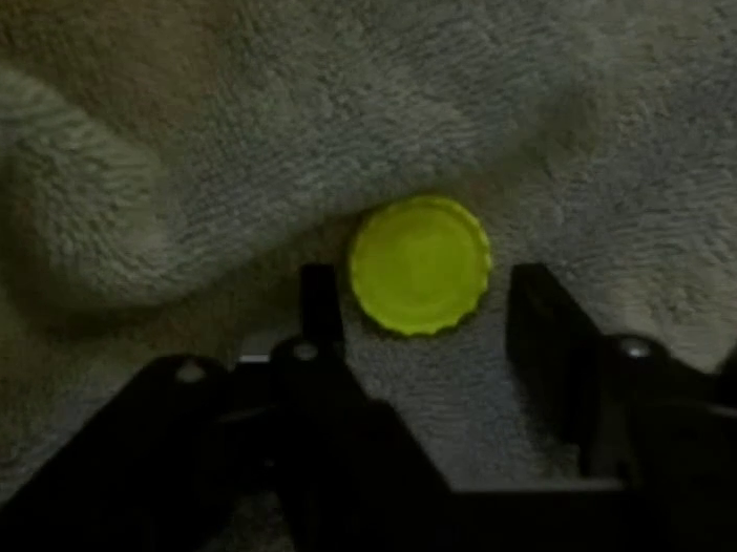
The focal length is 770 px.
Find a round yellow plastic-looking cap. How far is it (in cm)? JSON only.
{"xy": [420, 266], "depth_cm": 16.3}
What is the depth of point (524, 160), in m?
0.165
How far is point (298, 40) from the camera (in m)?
0.144
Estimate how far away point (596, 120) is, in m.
0.165
